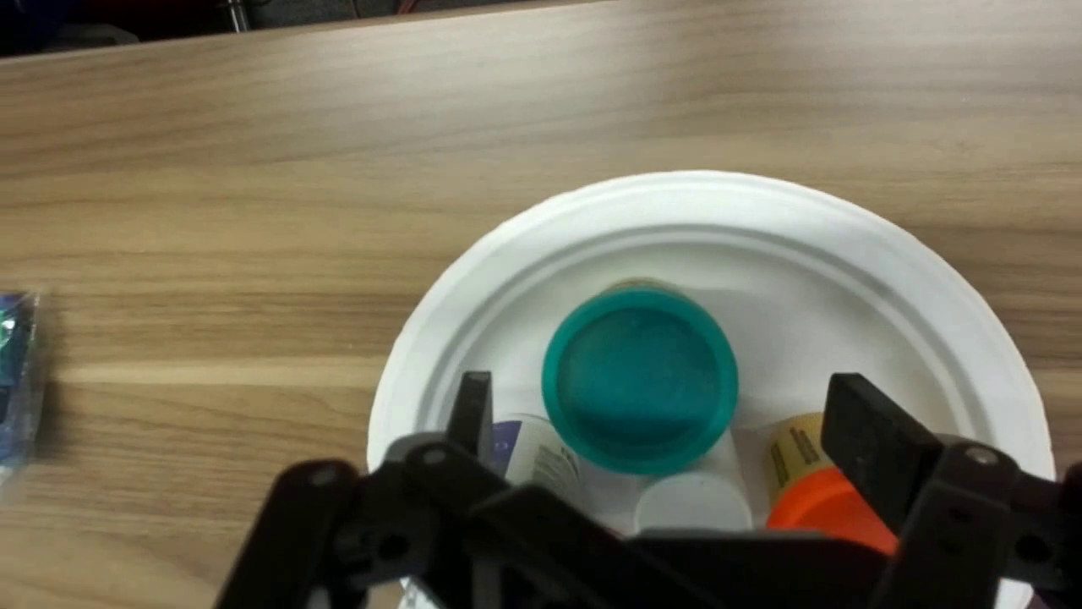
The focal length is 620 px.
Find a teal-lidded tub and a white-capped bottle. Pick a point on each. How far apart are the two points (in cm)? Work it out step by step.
Teal-lidded tub: at (641, 381), depth ≈ 16.1 cm
White-capped bottle: at (692, 504), depth ≈ 16.4 cm
Offset in the image plane ≈ 3.6 cm
Depth offset = 16.4 − 16.1 = 0.3 cm
Straight-line distance = √(offset in the image plane² + depth offset²) = √(3.6² + 0.3²) = 3.6 cm
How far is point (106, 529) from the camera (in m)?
0.282
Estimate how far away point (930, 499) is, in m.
0.095
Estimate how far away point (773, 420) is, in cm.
21.1
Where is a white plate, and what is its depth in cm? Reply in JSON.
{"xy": [701, 199], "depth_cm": 18.0}
